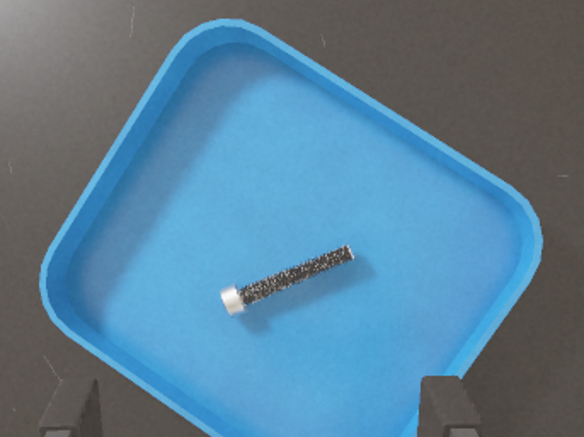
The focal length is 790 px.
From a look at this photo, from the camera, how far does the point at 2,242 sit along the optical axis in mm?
400

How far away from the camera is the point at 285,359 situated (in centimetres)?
38.2

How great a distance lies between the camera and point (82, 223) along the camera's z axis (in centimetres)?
38.2

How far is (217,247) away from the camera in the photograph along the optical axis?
0.388 m

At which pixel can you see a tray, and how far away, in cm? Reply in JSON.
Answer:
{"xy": [264, 203], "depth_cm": 38.8}

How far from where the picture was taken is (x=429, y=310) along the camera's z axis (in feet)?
1.242

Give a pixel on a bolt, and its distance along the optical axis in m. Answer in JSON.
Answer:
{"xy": [280, 281], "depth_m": 0.374}
